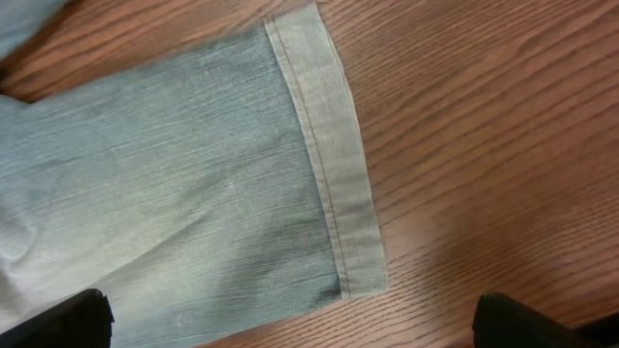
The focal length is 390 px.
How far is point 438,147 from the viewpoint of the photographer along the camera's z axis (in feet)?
0.865

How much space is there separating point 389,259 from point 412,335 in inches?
2.46

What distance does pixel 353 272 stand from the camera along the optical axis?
0.890 feet

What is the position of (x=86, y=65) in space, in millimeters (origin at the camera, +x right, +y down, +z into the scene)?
(-153, -74, 258)

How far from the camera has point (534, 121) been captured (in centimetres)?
25.9

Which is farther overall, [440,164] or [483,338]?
[440,164]

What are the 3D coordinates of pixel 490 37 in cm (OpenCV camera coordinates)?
(11.4, -8.6, 24.9)

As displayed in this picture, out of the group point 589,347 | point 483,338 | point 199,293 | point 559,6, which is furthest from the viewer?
point 199,293

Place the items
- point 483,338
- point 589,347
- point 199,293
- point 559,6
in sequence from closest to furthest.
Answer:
point 589,347 → point 483,338 → point 559,6 → point 199,293

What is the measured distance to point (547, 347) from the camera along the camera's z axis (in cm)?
7.2

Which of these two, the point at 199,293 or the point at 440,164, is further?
the point at 199,293

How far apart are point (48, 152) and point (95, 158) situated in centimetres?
3.5

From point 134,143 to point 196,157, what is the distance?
0.045m

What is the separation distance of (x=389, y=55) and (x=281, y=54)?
0.229 feet

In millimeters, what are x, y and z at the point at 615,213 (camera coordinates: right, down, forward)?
(205, 27, 269)

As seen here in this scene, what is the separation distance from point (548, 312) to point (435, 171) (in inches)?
5.24

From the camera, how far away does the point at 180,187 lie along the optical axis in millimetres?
273

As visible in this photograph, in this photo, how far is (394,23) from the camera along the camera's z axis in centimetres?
24.8

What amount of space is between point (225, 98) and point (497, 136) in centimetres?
18.2

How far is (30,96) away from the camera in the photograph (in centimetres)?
26.4

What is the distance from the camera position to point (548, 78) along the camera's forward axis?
0.253m

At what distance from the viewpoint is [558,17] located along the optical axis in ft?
0.805

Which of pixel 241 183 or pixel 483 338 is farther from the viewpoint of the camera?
pixel 241 183
